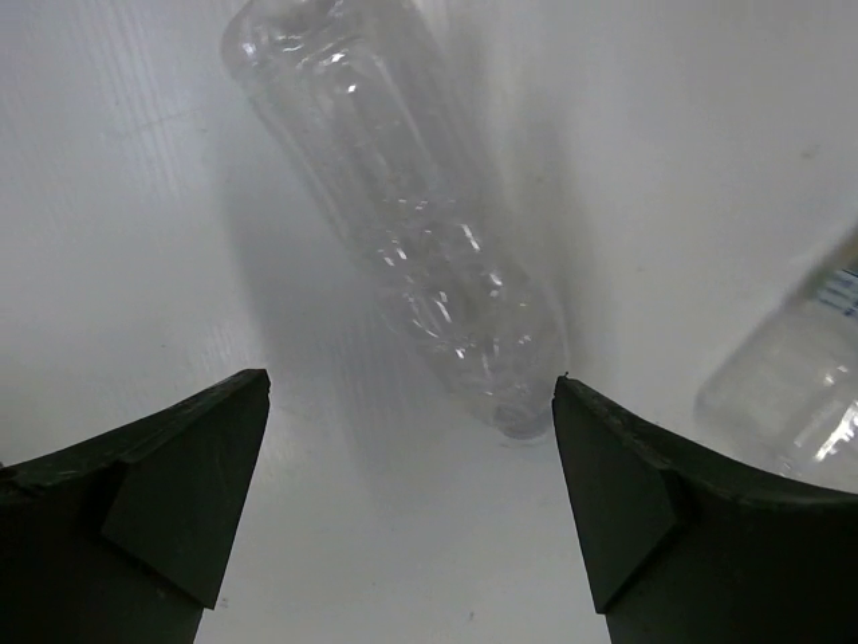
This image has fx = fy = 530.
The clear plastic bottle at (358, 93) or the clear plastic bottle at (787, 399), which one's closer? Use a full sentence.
Of the clear plastic bottle at (787, 399) and the clear plastic bottle at (358, 93), the lower depth value goes to the clear plastic bottle at (358, 93).
